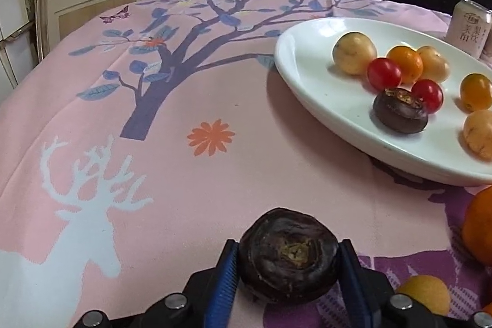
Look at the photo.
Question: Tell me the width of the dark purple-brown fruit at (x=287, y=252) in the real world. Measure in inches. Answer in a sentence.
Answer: I'd estimate 1.5 inches.

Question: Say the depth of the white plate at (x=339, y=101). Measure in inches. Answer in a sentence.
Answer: That's 8.4 inches.

